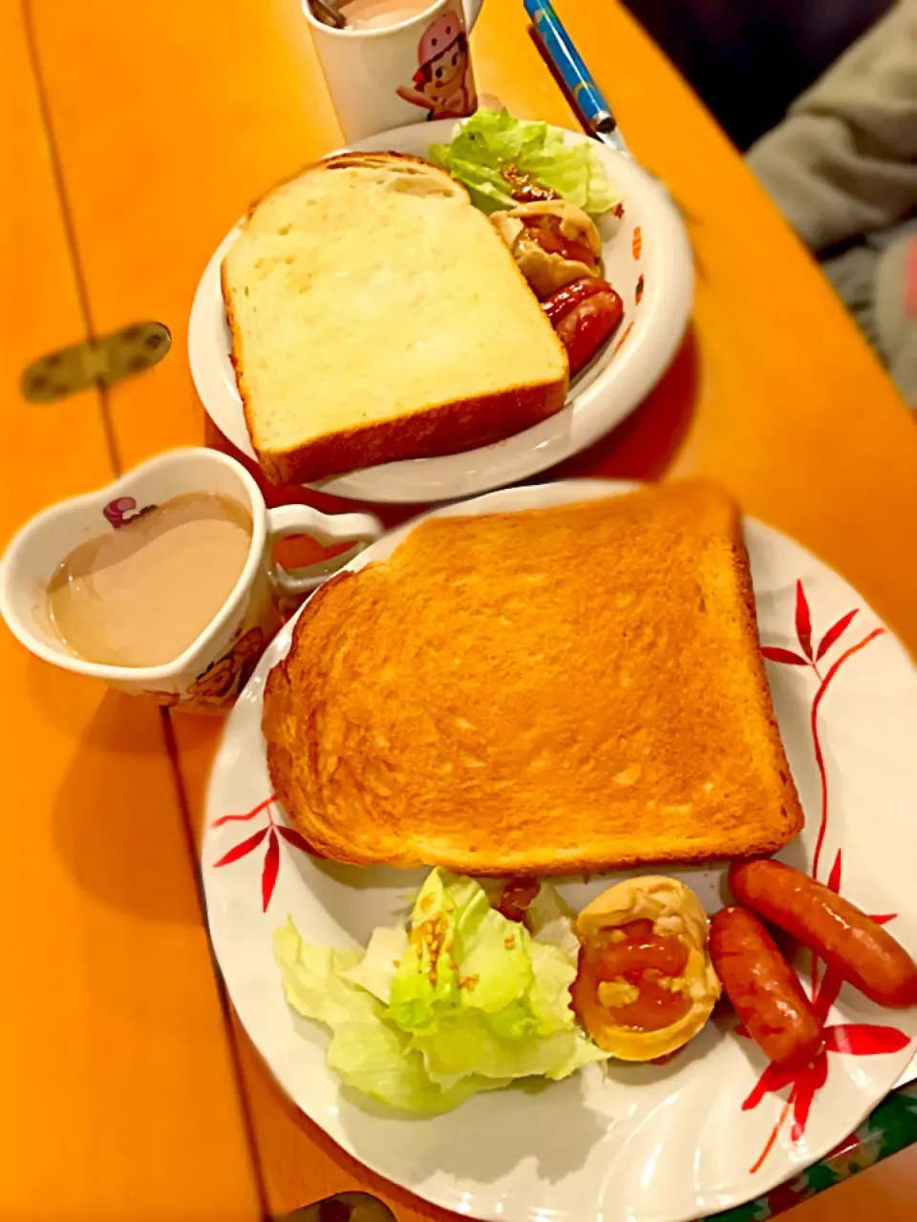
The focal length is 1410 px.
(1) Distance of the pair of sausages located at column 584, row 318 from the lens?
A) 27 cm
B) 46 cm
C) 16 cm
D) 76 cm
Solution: B
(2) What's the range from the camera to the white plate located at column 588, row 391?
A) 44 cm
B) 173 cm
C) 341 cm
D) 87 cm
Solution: A
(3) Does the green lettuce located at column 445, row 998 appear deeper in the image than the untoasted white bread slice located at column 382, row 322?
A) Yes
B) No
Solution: B
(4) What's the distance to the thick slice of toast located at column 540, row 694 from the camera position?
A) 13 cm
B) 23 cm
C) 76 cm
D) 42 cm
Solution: D
